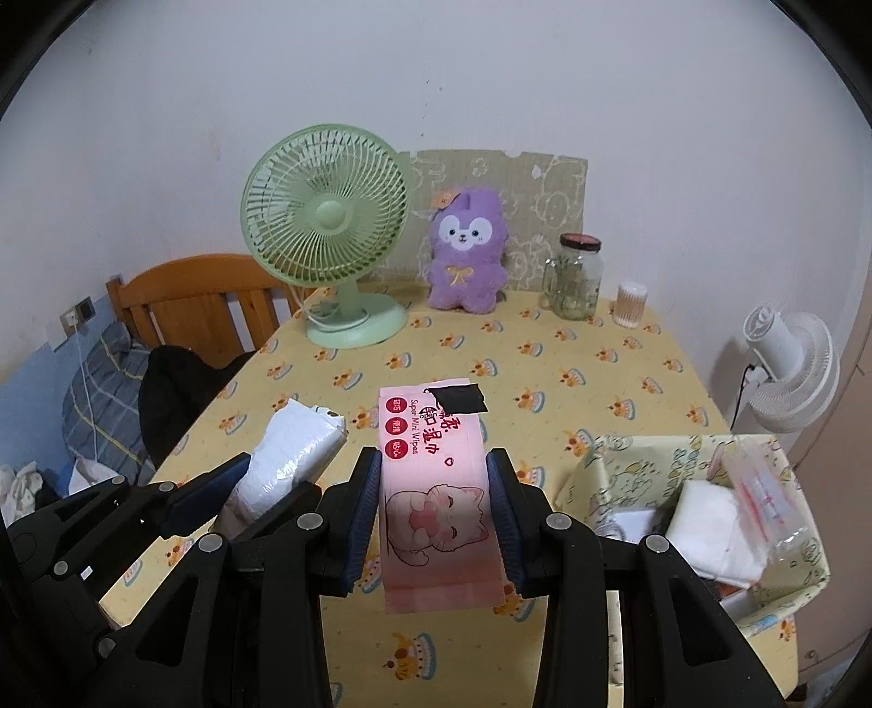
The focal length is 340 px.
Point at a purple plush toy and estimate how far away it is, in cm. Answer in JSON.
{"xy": [467, 235], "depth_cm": 52.3}
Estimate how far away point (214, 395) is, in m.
0.774
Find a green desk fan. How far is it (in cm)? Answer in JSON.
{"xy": [325, 200], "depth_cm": 33.5}
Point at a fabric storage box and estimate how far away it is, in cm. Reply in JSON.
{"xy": [625, 472], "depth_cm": 20.9}
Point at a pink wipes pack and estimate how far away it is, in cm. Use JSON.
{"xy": [440, 549], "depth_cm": 10.0}
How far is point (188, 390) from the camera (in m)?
0.682
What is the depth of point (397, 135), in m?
0.505
